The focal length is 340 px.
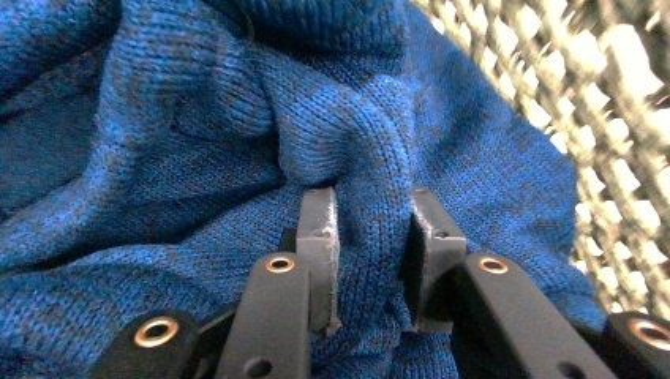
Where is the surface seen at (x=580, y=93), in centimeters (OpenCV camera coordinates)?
(7.5, -2.9, 10.4)

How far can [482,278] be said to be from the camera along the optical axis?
0.219ft

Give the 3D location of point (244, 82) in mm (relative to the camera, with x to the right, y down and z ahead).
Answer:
(-23, -27, 86)

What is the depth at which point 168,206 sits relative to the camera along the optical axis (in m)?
0.091

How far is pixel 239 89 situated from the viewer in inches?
3.42

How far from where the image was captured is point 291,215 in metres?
0.093

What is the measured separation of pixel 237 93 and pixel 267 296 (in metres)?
0.055

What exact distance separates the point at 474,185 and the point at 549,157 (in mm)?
40

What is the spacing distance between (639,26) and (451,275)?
74 millimetres

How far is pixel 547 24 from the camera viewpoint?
0.324ft

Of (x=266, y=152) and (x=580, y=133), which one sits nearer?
(x=266, y=152)

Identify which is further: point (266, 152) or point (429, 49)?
point (429, 49)

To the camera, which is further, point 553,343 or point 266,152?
point 266,152

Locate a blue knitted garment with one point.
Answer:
(196,133)

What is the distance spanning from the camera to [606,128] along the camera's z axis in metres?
0.105

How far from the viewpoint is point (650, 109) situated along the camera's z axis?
0.296 feet

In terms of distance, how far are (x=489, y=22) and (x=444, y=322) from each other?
0.098m

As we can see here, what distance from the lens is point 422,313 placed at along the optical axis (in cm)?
7.9
